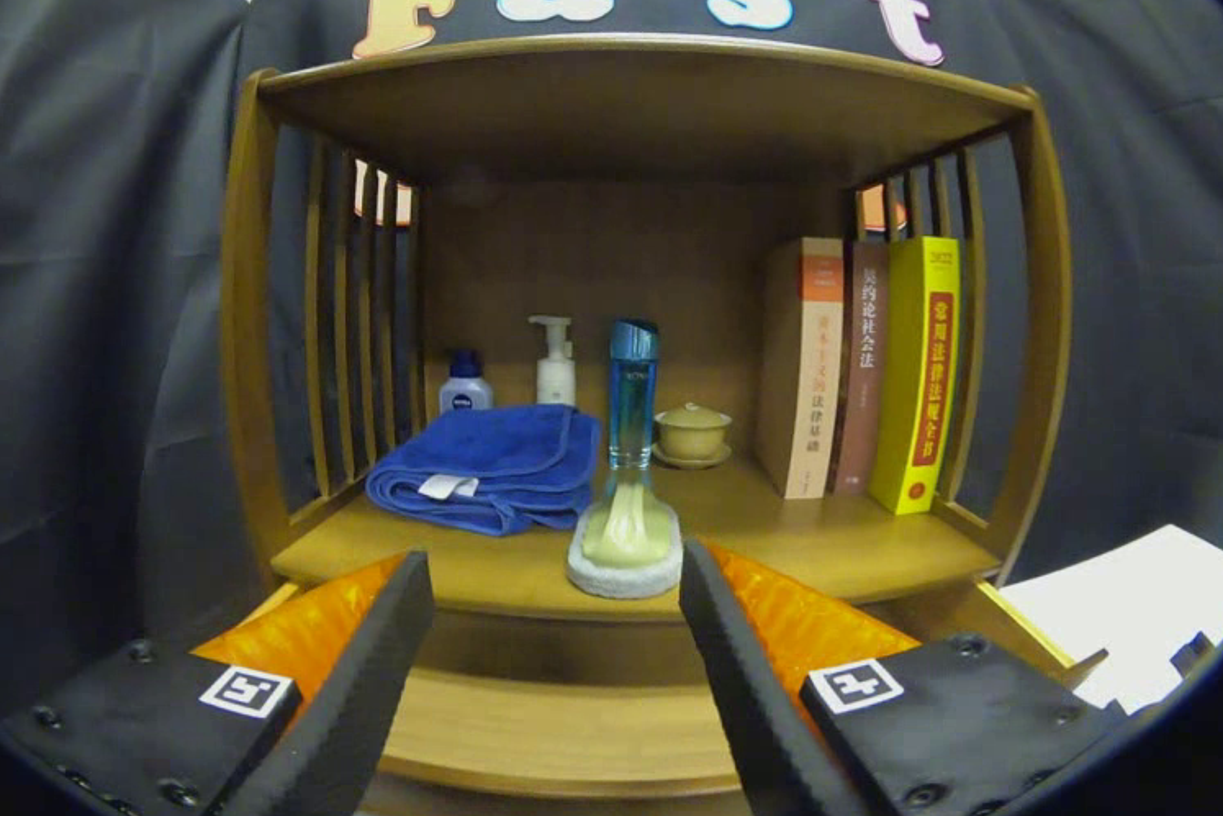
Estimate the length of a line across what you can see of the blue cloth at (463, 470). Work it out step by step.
True size ~ 20.5 cm
Edge pixels: (370, 470), (595, 470)
Apparent size = 595 - 370 = 225 px
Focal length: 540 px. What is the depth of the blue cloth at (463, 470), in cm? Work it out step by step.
Distance = focal length * true size / apparent size = 540 * 20.5 / 225 = 49.2 cm
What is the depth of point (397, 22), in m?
1.03
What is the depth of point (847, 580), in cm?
31.8
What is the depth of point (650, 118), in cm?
43.1
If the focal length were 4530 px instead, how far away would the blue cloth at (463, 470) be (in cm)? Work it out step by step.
Distance = focal length * true size / apparent size = 4530 * 20.5 / 225 = 412.7 cm
